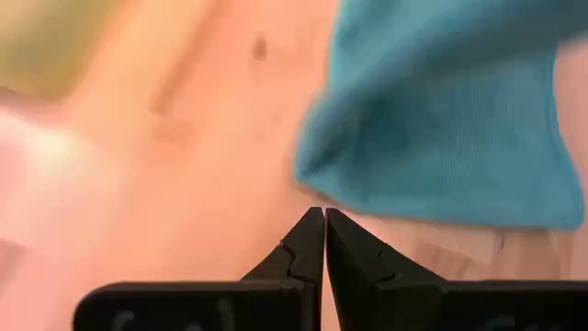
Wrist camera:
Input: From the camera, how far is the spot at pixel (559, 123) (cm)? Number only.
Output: 18.9
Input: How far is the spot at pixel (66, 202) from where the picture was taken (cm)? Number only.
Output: 16.6
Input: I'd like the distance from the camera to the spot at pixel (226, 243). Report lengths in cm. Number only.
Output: 16.3
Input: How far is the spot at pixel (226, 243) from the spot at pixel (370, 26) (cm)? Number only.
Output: 15.9
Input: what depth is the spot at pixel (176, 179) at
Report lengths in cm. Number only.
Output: 17.2
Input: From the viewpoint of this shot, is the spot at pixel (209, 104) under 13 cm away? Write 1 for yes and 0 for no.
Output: 0
